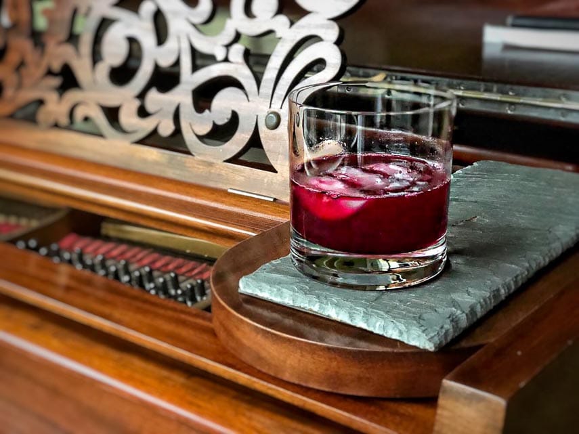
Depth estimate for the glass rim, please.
25 inches

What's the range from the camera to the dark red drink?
22 inches

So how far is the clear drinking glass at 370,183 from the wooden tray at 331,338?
3 inches

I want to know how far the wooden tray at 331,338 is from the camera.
22 inches

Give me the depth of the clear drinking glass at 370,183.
23 inches

